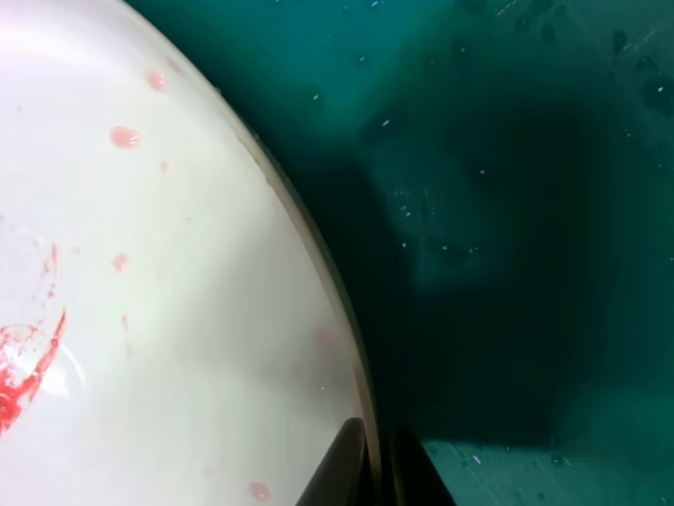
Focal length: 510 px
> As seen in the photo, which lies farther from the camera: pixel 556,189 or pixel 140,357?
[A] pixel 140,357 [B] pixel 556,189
[A]
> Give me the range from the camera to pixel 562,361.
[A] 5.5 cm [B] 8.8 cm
[B]
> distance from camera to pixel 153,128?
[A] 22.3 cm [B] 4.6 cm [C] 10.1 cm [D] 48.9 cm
[C]
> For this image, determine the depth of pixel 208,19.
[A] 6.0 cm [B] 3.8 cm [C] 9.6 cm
[C]
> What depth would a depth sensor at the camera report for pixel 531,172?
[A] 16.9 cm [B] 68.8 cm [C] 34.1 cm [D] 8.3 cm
[D]
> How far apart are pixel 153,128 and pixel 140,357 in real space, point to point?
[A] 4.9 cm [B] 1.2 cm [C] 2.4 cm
[A]
